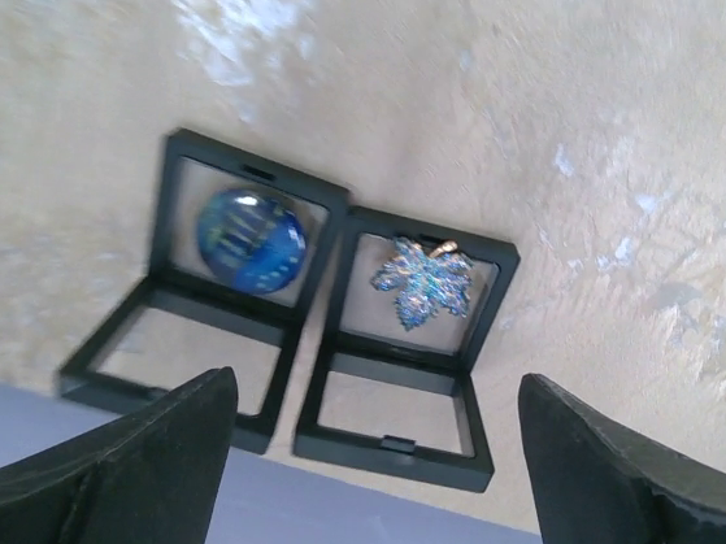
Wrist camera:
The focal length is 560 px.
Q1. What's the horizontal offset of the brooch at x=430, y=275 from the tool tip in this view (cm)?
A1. Right by 1.8 cm

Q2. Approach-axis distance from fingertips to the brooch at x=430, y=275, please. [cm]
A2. 7.5 cm

